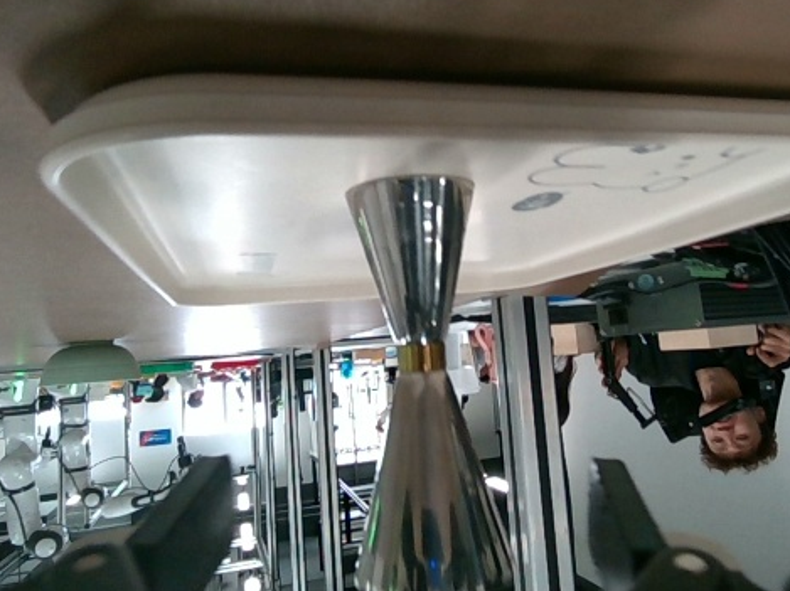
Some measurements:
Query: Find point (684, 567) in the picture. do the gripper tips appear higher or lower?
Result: higher
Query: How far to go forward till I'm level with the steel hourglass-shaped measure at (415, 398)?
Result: 32mm
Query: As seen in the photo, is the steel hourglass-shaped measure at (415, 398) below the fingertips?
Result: no
